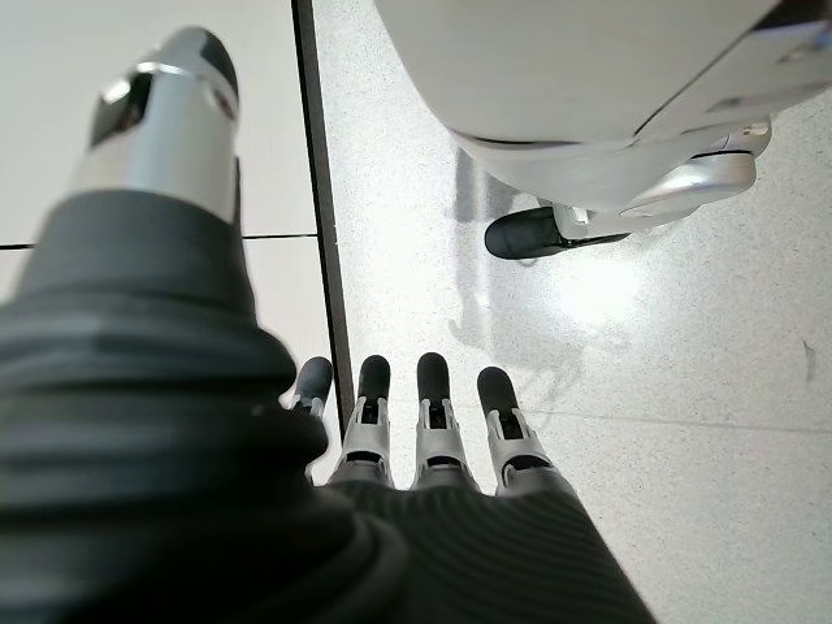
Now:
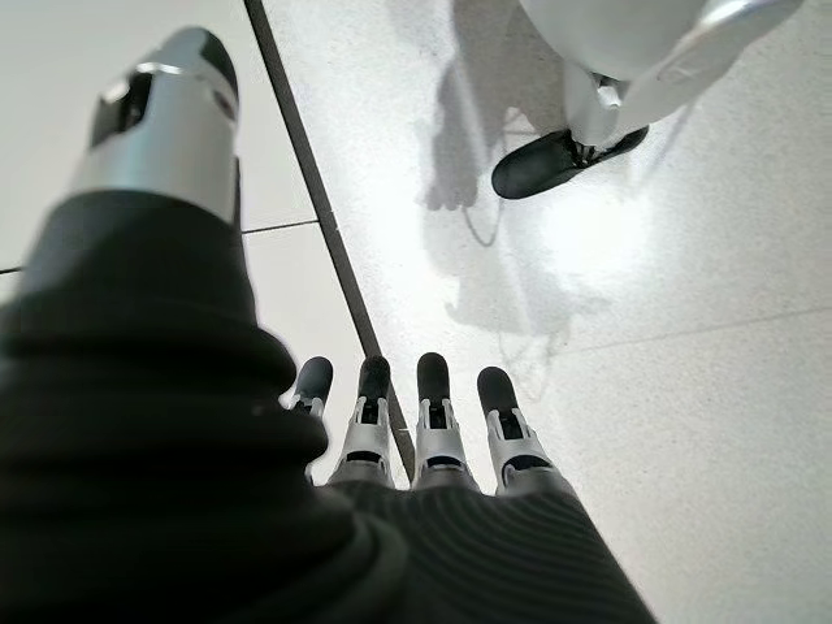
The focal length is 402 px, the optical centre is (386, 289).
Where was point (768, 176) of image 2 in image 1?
[735, 294]
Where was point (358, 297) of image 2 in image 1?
[340, 311]
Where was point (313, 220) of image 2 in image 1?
[313, 233]
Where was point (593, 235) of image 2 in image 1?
[566, 309]
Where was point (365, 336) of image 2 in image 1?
[338, 350]
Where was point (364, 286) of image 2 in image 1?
[348, 303]
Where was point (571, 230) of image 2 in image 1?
[547, 299]
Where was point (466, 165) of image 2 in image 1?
[465, 215]
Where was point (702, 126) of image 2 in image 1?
[684, 235]
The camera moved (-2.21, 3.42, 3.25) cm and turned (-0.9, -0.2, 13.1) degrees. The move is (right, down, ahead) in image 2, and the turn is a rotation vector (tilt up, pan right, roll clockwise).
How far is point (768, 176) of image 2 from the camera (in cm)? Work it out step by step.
In image 1: (735, 294)
Lens distortion: too large to triangulate
Estimated depth: about 52.8 cm
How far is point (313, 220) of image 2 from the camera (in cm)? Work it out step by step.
In image 1: (313, 233)
Lens distortion: small
Corrected for the turn = (313, 233) rotated by (0.9, 0.2, -13.1) degrees = (303, 245)
Shift in y = 245 - 220 = 25 px
Pixels from centre = 245 - 289 = -44 px
Depth = (focal length * move down - pixels from centre * move ahead) / shift = (402 * 3.42 - (-44) * 3.25) / 25 = (1374.84 - (-143)) / 25 = 1517.84 / 25 = 60.7 cm
